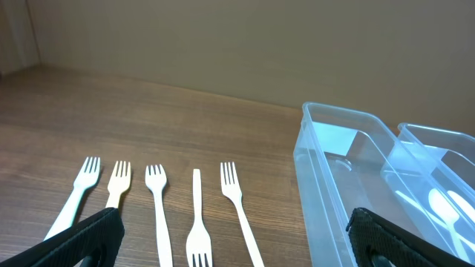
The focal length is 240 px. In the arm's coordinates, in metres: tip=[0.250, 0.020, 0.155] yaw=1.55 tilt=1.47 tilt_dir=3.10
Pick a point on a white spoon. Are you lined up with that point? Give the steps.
White spoon: pixel (442, 208)
Going straight down, the gripper lands: below the picture
Error right in the picture ~ 0.260 m
Error up in the picture ~ 0.128 m
Picture right, in the arm's axes = (cos(yaw), sin(yaw)) = (cos(1.55), sin(1.55)) = (0.021, 1.000)
Picture up, in the arm's axes = (-sin(yaw), cos(yaw)) = (-1.000, 0.021)
Move = error right * picture right + error up * picture up = 0.260 * (0.021, 1.000) + 0.128 * (-1.000, 0.021) = (-0.123, 0.263) m
New position = tip + move = (0.250, 0.020) + (-0.123, 0.263) = (0.127, 0.283) m
Length of the move = sqrt((-0.123)**2 + 0.263**2) = 0.290 m
Lined up (within 0.02 m)? 0.290 >= 0.02, so no
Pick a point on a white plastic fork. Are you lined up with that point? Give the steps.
White plastic fork: pixel (87, 175)
Going straight down, the gripper lands: below the picture
Error right in the picture ~ -0.175 m
Error up in the picture ~ 0.178 m
Picture right, in the arm's axes = (cos(yaw), sin(yaw)) = (cos(1.55), sin(1.55)) = (0.021, 1.000)
Picture up, in the arm's axes = (-sin(yaw), cos(yaw)) = (-1.000, 0.021)
Move = error right * picture right + error up * picture up = -0.175 * (0.021, 1.000) + 0.178 * (-1.000, 0.021) = (-0.182, -0.171) m
New position = tip + move = (0.250, 0.020) + (-0.182, -0.171) = (0.068, -0.151) m
Length of the move = sqrt((-0.182)**2 + (-0.171)**2) = 0.250 m
Lined up (within 0.02 m)? 0.250 >= 0.02, so no
